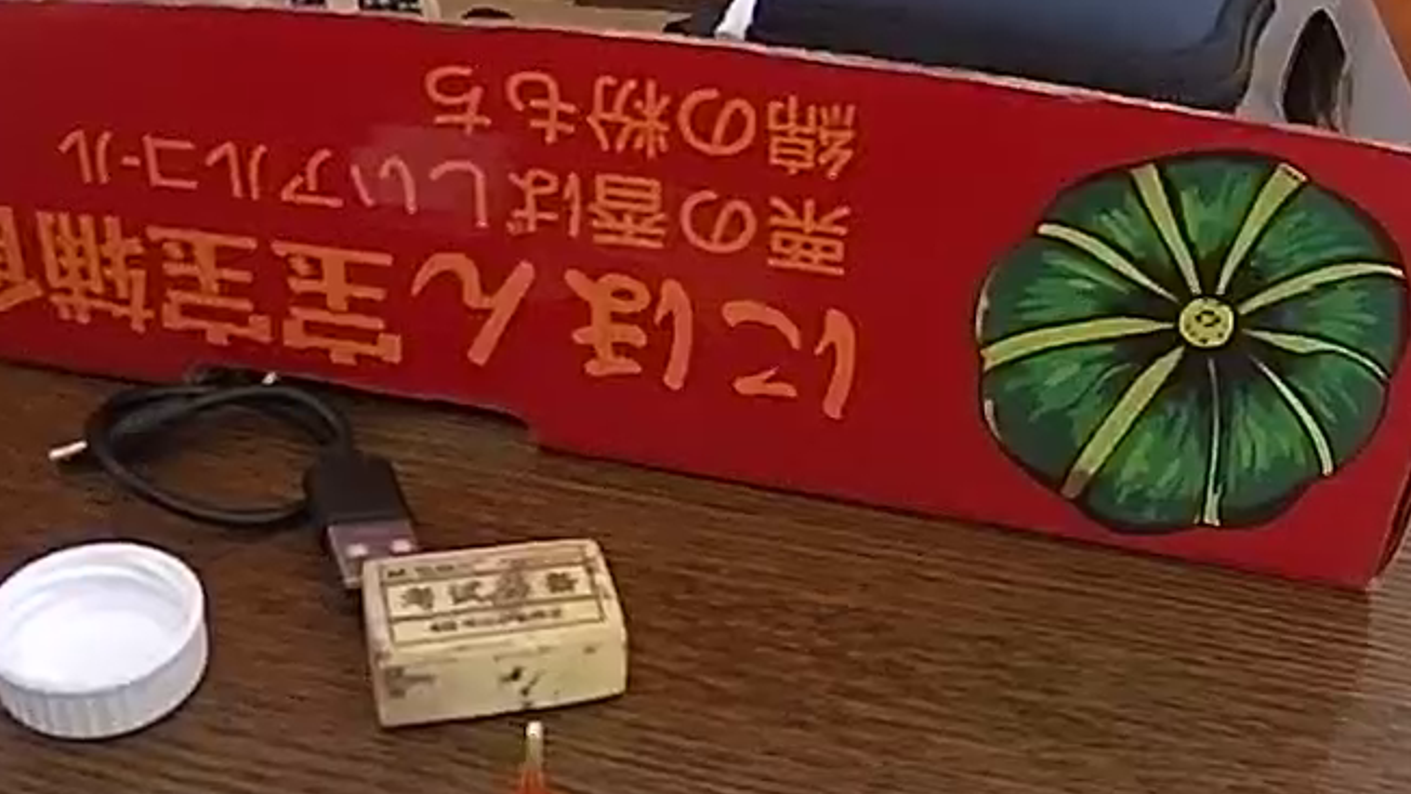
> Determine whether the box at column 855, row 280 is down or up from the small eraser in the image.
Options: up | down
up
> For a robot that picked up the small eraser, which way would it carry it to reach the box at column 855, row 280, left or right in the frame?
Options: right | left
right
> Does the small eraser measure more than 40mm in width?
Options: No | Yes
No
